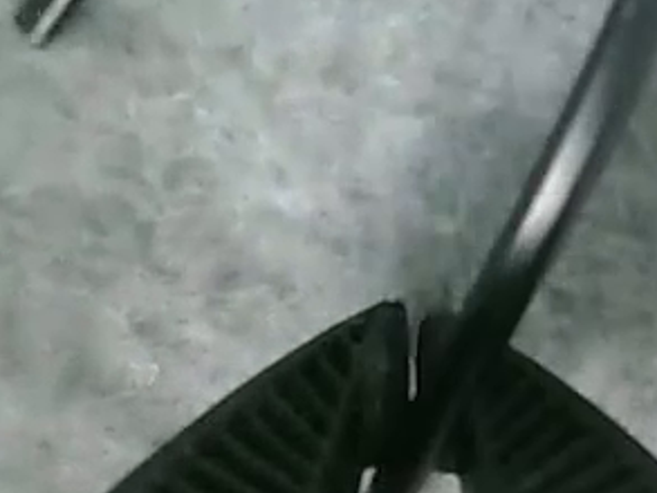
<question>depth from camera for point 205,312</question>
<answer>130 millimetres.</answer>
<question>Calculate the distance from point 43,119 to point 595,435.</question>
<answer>70 millimetres.</answer>
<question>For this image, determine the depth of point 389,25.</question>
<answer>108 millimetres.</answer>
